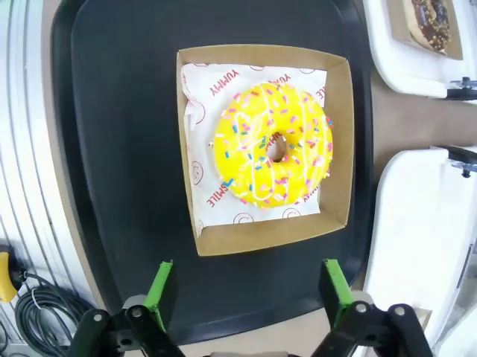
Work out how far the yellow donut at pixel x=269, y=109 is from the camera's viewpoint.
17.4 cm from the camera.
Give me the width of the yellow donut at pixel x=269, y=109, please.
It's about 8.6 cm across.
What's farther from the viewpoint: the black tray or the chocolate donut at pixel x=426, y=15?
The chocolate donut is more distant.
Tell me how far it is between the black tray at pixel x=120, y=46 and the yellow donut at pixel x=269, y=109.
Roughly 12.5 cm.
